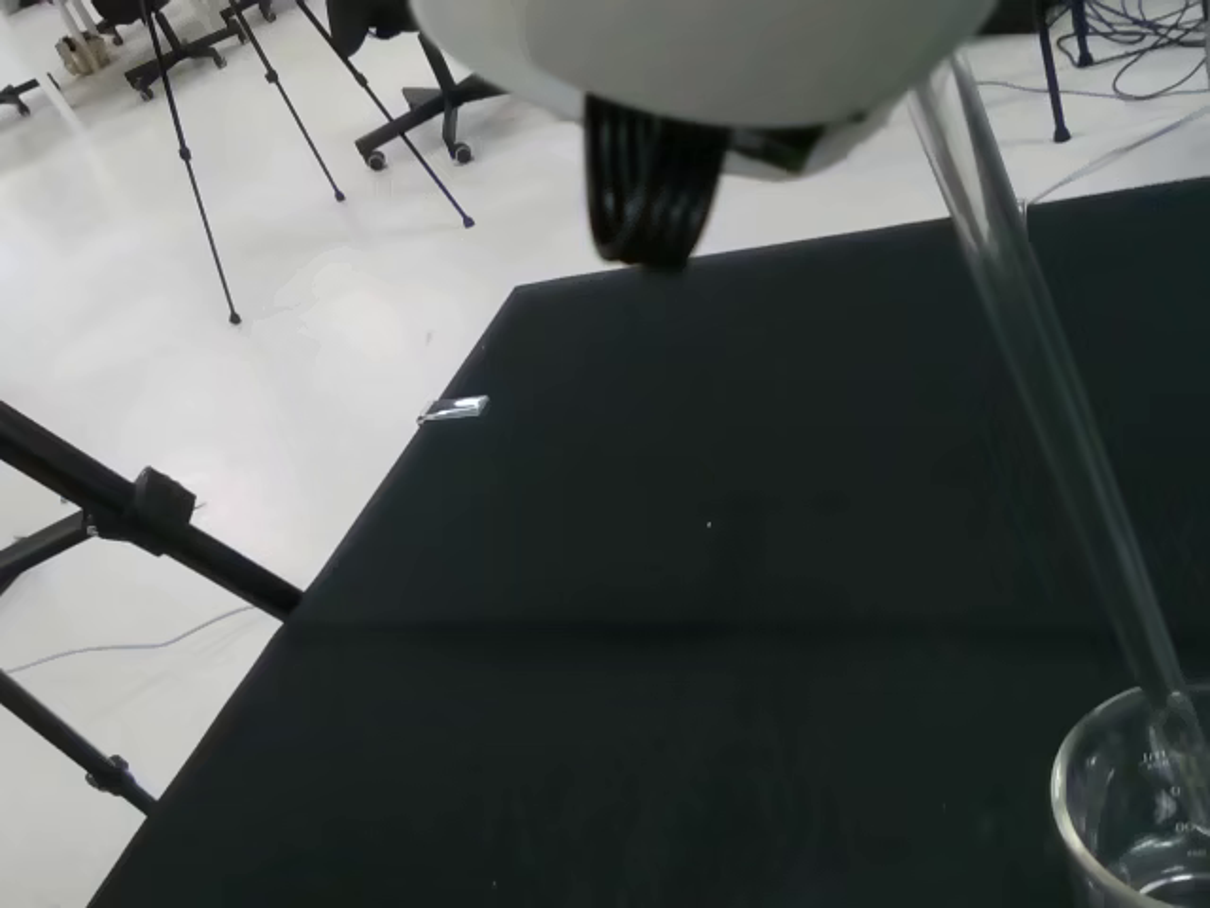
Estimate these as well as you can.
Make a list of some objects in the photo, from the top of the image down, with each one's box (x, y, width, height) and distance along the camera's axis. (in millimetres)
- metal clip: [416, 395, 74, 31], 735 mm
- black tripod: [0, 403, 301, 410], 595 mm
- clear glass beaker: [1051, 685, 159, 223], 324 mm

